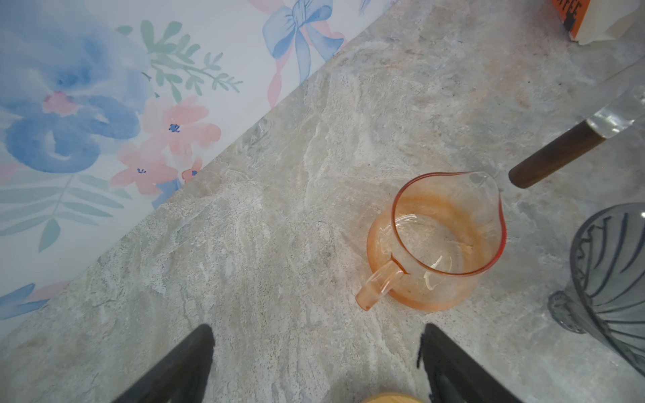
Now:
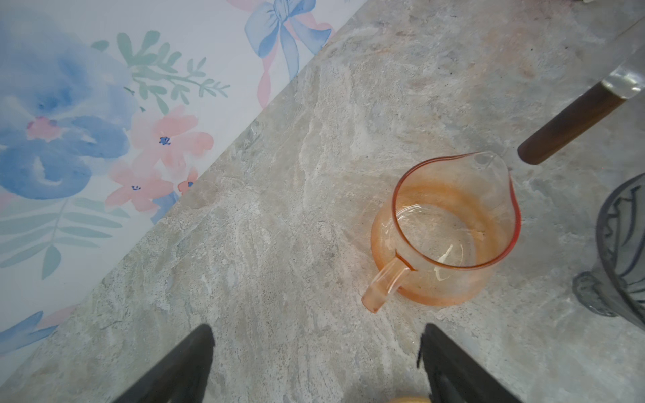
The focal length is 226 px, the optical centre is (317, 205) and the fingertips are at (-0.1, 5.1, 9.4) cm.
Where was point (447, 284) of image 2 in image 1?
[434, 291]
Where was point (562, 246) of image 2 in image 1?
[541, 266]
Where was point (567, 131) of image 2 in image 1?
[554, 161]
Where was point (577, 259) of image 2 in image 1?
[554, 278]
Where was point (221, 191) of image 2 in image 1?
[224, 183]
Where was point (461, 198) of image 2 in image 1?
[454, 213]
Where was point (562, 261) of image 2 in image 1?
[540, 279]
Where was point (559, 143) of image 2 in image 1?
[545, 171]
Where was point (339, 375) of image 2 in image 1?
[327, 369]
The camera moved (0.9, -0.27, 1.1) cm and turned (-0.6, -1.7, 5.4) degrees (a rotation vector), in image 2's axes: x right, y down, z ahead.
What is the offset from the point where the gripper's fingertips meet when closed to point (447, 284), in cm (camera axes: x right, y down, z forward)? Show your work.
In image 1: (434, 291)
Lens distortion: small
Corrected for the turn = (434, 291) rotated by (0.6, 1.7, -5.4) degrees = (450, 278)
Shift in y = 278 - 284 = -6 px, too small to triangulate
Depth ≈ 17.6 cm
Right of the camera ≈ 10.1 cm
Down from the camera ≈ 5.7 cm
From the fingertips = (right, down, depth) - fingertips = (10.1, 5.7, 17.6) - (-0.1, 5.1, 9.4) = (10.2, 0.6, 8.2) cm
Between the fingers? no
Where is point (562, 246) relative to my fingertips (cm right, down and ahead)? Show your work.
In image 1: (541, 266)
Lens distortion: small
Corrected for the turn = (541, 266) rotated by (0.6, 1.7, -5.4) degrees = (559, 243)
Shift in x = 559 - 562 = -3 px, too small to triangulate
Depth ≈ 19.8 cm
Right of the camera ≈ 21.5 cm
Down from the camera ≈ 3.3 cm
From the fingertips = (right, down, depth) - fingertips = (21.5, 3.3, 19.8) - (-0.1, 5.1, 9.4) = (21.6, -1.8, 10.4) cm
Between the fingers? no
